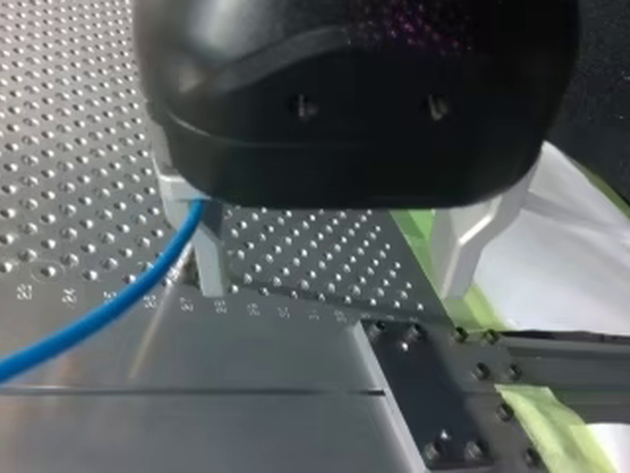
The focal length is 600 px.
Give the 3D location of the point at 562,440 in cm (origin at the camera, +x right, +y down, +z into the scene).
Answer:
(14.8, 12.2, 36.3)

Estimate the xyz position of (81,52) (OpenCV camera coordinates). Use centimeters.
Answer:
(-18.4, -14.5, 47.0)

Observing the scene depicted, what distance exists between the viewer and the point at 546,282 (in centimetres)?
52.8

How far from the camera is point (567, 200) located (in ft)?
2.382

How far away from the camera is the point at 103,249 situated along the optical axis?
32.2 centimetres

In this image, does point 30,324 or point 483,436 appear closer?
point 30,324

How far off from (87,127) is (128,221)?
0.094 meters

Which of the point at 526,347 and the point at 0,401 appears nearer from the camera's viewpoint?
the point at 0,401

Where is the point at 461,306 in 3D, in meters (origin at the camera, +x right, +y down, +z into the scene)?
(0.106, 0.051, 0.438)

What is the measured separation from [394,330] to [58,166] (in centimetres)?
22.9

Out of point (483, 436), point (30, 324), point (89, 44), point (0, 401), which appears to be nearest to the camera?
point (0, 401)

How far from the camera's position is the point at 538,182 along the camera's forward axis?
2.377 feet

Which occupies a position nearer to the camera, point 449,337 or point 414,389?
point 414,389

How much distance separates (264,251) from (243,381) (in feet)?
0.352

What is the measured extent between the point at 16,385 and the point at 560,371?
367mm

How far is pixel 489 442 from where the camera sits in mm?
342

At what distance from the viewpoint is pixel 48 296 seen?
0.927 ft

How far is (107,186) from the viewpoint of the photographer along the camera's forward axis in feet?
1.192

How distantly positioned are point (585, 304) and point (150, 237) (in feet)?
1.259

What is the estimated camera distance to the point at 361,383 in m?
0.334

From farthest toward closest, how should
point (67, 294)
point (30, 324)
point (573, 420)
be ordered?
point (573, 420) > point (67, 294) > point (30, 324)

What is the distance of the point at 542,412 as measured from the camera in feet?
1.230

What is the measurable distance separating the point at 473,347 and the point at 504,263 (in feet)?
0.457
